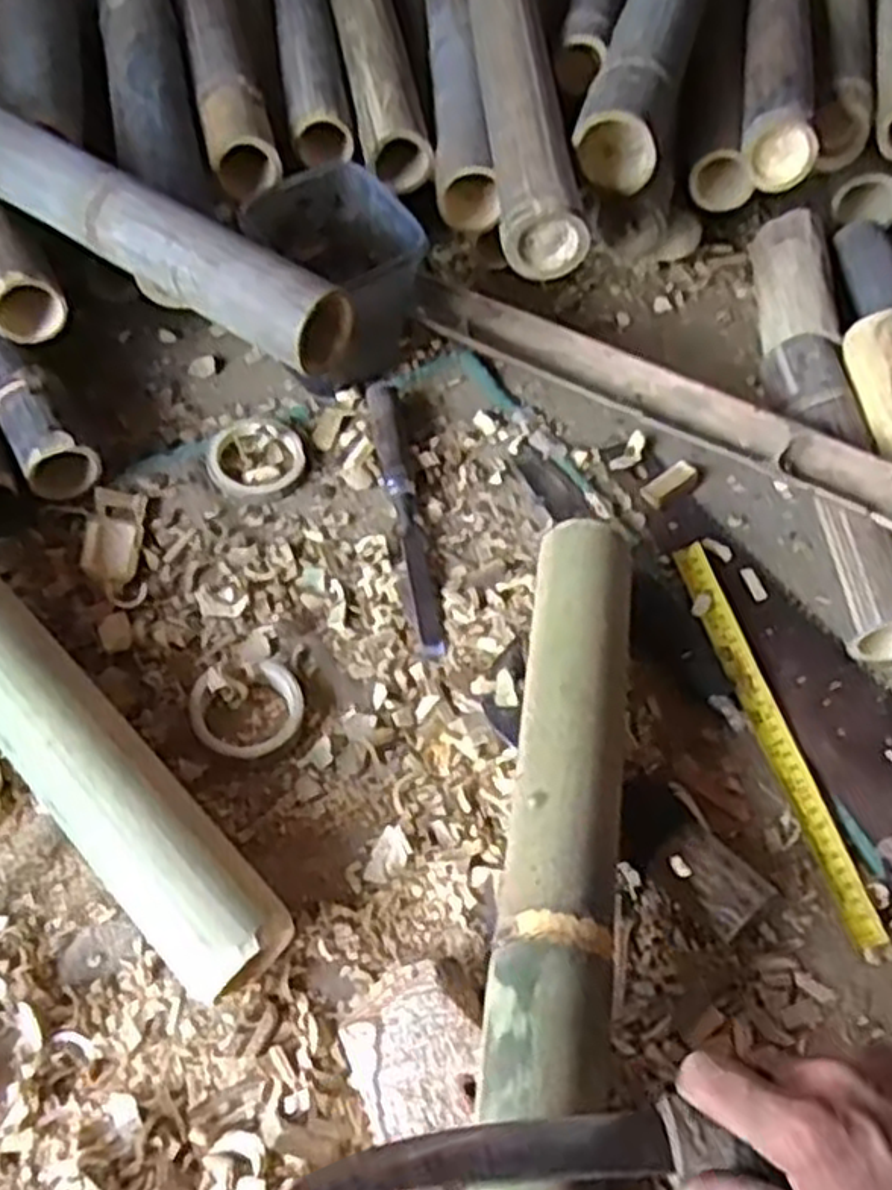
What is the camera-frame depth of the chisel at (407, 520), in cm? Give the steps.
Edges: (377, 381), (437, 660)
Physical span across the view ≈ 20.9 cm
Span in pixels = √((437 − 377)² + (660 − 381)²) = 285 px
Focal length ≈ 1000 px
Distance from the camera = focal length × physical span / span in pixels = 1000 × 20.9 / 285 = 73.3 cm
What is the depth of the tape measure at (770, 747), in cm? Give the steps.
Edges: (683, 548), (876, 951)
Physical span across the view ≈ 29.5 cm
Span in pixels = √((876 − 683)² + (951 − 548)²) = 447 px
Distance from the camera = focal length × physical span / span in pixels = 1000 × 29.5 / 447 = 66.0 cm
